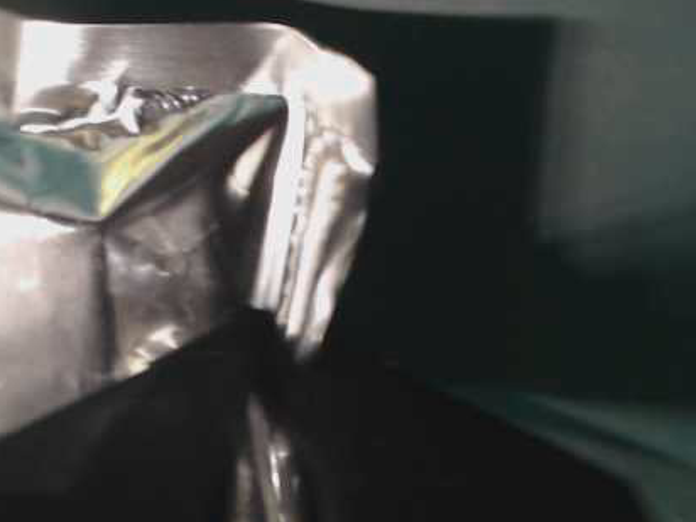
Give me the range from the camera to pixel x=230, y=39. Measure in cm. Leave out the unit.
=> 14.2
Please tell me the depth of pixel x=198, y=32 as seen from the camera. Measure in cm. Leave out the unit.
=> 14.5
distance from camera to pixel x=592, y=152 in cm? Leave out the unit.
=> 11.8
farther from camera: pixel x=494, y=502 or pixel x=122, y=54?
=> pixel x=122, y=54
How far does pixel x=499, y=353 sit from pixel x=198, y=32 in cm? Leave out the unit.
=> 5.7
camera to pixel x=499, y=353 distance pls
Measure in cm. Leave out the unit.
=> 13.4
